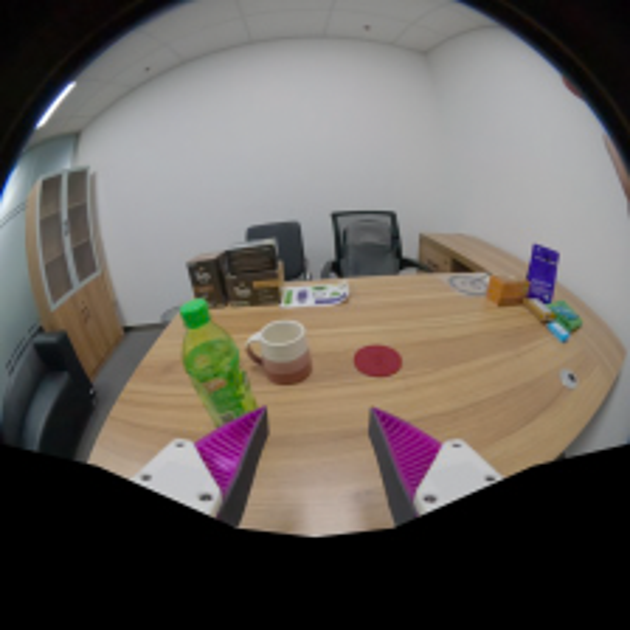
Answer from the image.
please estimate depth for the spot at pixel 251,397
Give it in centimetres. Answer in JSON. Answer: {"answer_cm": 28.0}
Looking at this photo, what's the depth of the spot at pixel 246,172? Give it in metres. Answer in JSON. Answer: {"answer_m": 1.536}
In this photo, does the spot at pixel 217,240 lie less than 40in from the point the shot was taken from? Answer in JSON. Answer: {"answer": false}
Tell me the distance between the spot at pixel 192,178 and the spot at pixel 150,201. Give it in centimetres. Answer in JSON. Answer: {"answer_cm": 44.6}
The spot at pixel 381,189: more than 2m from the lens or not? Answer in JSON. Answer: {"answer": false}
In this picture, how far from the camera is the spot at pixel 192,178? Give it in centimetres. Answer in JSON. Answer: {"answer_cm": 150.4}
